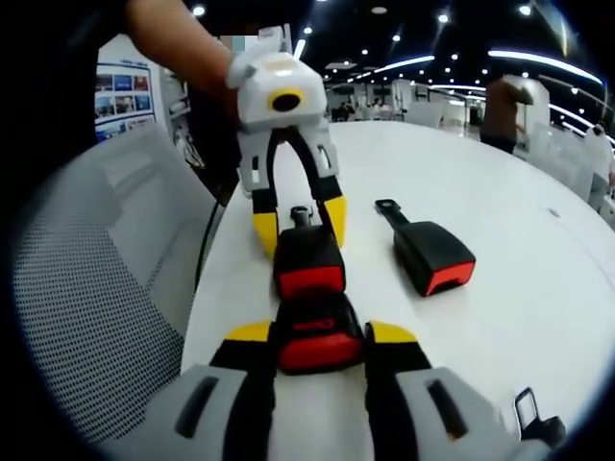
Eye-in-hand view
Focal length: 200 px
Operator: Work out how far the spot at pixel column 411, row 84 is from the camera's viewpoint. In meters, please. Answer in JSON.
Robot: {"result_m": 4.240}
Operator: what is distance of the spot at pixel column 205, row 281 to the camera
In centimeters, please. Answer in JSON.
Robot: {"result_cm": 17.8}
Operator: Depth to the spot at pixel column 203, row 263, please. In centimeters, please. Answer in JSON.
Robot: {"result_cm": 20.9}
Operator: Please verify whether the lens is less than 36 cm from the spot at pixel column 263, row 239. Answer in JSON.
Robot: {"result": true}
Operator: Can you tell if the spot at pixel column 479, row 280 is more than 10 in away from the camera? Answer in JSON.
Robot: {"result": false}
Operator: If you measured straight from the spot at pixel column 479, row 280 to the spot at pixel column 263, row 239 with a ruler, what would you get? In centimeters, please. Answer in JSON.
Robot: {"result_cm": 20.3}
